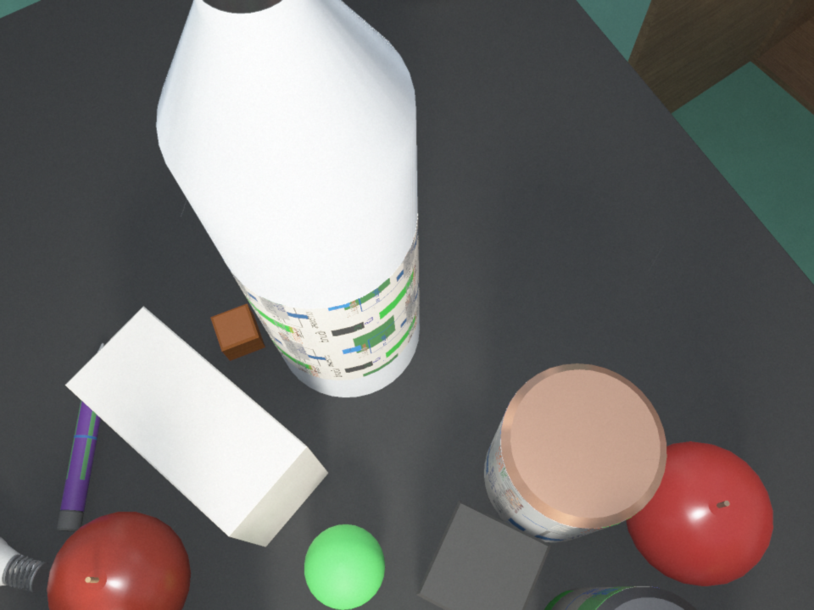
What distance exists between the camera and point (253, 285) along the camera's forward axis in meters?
0.310

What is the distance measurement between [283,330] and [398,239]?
0.287ft

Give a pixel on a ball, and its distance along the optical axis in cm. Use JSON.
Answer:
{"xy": [344, 567], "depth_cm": 38.9}

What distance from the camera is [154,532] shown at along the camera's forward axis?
1.286ft

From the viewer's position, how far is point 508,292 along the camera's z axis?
0.485 metres

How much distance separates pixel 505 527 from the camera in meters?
0.387

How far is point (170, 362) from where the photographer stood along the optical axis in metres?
0.381

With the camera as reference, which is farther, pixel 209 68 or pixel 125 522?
pixel 125 522

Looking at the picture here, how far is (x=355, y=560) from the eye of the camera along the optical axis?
391 millimetres

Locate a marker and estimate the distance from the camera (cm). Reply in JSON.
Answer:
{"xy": [79, 468], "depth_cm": 44.0}

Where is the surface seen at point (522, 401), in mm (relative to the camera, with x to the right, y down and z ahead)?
(52, 44, 349)

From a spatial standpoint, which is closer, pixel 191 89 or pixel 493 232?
pixel 191 89

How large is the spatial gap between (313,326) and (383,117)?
0.124 meters

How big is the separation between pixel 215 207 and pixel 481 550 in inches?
8.95

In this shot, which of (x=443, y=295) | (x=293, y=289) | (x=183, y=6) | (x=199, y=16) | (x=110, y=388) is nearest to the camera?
(x=199, y=16)

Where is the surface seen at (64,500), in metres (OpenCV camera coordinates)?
(-0.193, 0.110, 0.434)

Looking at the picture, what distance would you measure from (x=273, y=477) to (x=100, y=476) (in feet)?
0.488

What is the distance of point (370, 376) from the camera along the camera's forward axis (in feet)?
1.416

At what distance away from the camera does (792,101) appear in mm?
1414
